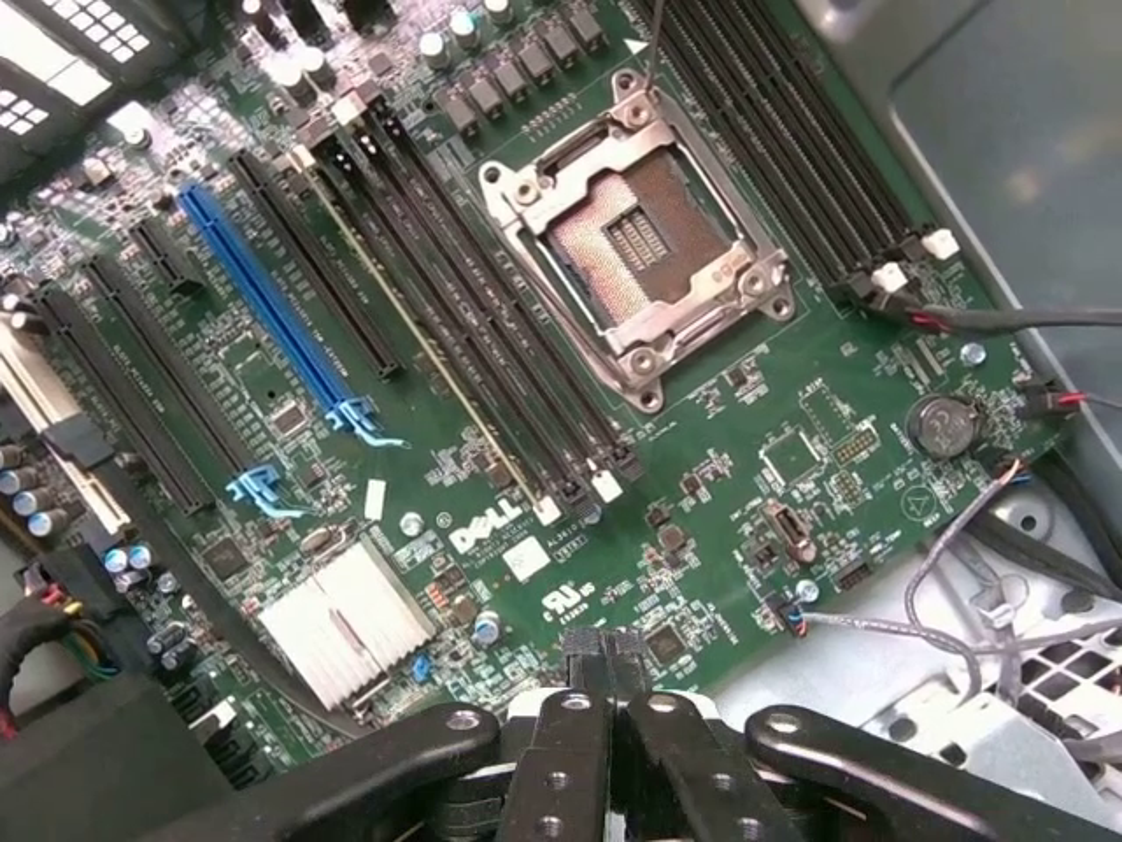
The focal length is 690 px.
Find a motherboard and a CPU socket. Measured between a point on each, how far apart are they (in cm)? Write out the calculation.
Motherboard: at (318, 351), depth ≈ 23.8 cm
CPU socket: at (644, 246), depth ≈ 23.8 cm
Offset across the image ≈ 11.8 cm
Depth offset = 23.8 − 23.8 = 0.0 cm
Total distance = √(offset across the image² + depth offset²) = √(11.8² + 0.0²) = 11.8 cm
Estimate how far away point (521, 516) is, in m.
0.244
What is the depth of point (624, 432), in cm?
24.3
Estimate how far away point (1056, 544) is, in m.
0.264
